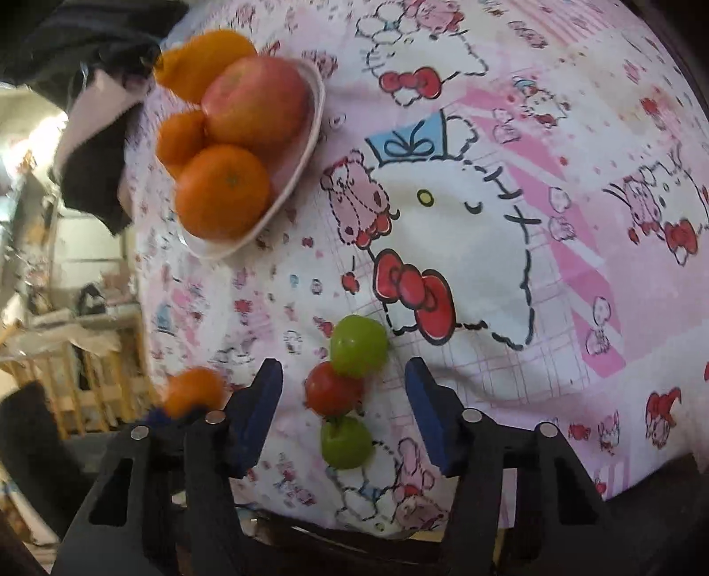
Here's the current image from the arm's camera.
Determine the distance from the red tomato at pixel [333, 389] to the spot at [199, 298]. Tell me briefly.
Just about 18.4 cm.
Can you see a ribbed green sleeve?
Nope.
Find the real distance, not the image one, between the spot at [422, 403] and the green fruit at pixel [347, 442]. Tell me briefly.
Looks like 7.1 cm.
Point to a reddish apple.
[257, 106]
